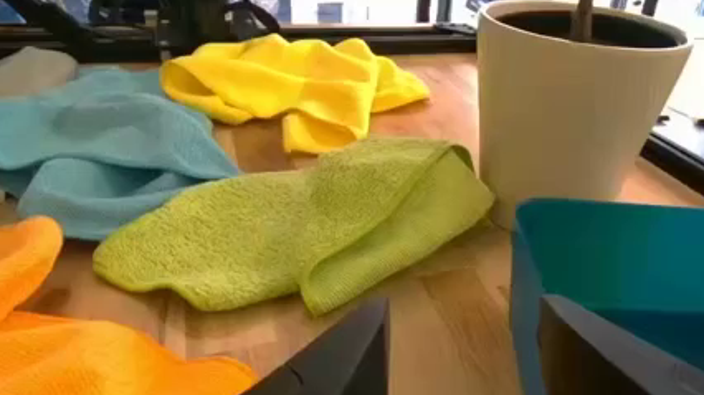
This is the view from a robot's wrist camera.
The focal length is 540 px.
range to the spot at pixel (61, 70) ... 57.3 cm
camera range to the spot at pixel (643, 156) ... 47.5 cm
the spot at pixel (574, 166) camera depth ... 32.5 cm
